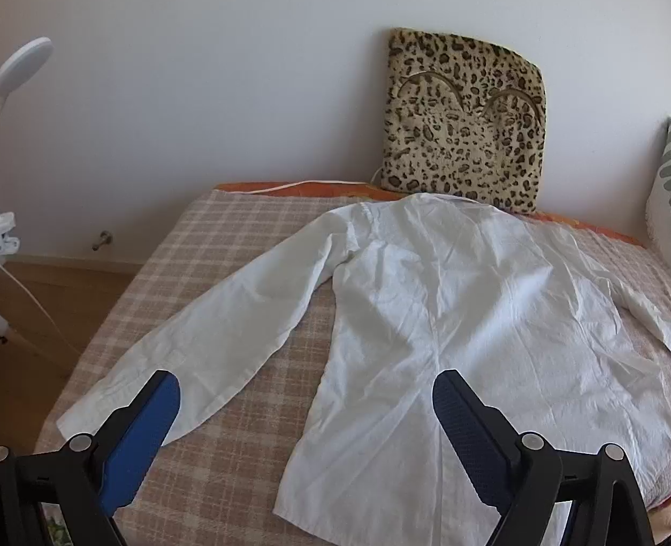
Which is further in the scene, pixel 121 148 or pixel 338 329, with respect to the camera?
pixel 121 148

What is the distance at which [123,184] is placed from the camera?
0.684m

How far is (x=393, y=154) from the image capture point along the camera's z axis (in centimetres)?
58.1

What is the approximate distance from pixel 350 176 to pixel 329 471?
1.880ft

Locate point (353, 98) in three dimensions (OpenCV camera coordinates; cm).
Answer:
(4.1, -33.0, 57.2)

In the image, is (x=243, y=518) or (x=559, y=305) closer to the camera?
(x=243, y=518)

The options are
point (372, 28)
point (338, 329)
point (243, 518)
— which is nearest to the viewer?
point (243, 518)

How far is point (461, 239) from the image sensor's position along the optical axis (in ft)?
1.433

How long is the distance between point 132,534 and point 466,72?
0.758 m

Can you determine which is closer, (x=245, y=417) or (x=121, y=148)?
(x=245, y=417)

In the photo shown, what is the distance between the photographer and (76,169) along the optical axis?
65.6 centimetres

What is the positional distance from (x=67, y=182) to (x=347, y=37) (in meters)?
0.804

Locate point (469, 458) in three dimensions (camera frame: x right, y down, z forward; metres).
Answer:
(0.040, 0.052, 0.079)

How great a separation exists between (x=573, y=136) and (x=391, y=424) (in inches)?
29.25

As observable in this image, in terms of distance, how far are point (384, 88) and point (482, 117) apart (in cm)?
19.5

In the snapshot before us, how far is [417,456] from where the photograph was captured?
0.205m

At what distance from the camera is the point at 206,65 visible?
0.534m

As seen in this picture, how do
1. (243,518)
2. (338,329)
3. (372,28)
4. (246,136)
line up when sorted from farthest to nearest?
(246,136), (372,28), (338,329), (243,518)

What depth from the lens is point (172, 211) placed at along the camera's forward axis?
724mm

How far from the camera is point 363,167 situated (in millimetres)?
650

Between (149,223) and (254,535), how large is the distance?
0.783 meters

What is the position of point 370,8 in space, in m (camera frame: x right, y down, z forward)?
(0.076, -0.483, 0.466)

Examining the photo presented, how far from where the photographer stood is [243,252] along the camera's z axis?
40.3 cm
